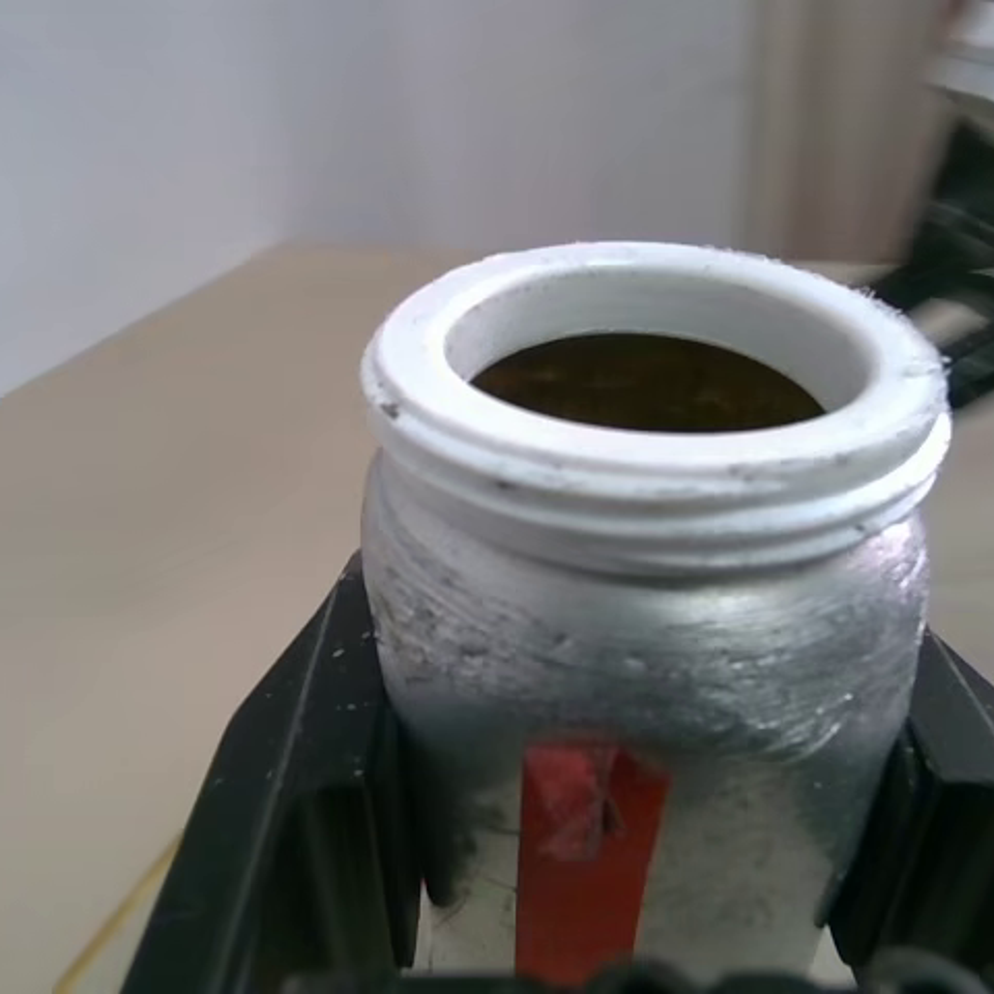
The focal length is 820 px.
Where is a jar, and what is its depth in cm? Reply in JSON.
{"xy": [688, 609], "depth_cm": 5.3}
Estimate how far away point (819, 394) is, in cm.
6.5
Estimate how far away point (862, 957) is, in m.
0.067
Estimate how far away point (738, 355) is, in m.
0.069
